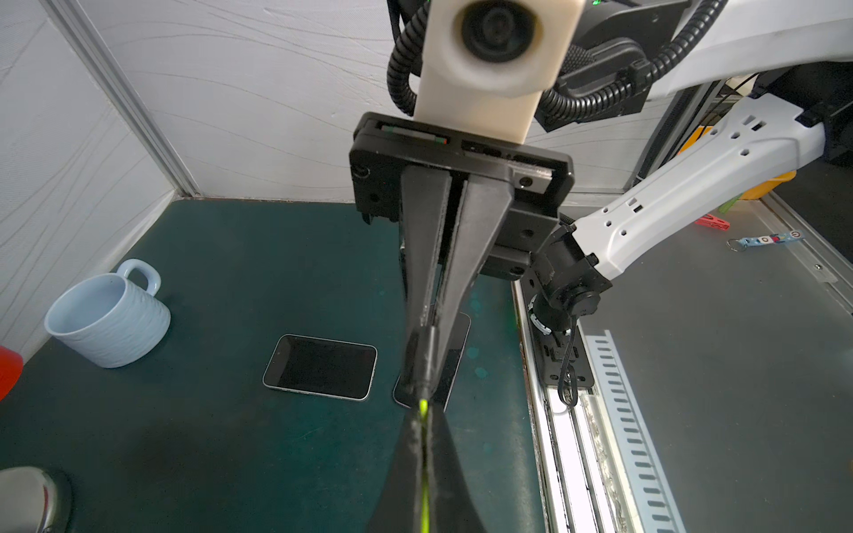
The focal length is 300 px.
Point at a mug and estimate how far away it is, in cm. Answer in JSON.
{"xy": [108, 319], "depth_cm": 37.9}
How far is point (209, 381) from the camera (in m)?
0.411
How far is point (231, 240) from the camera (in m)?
0.579
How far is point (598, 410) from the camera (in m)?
0.378
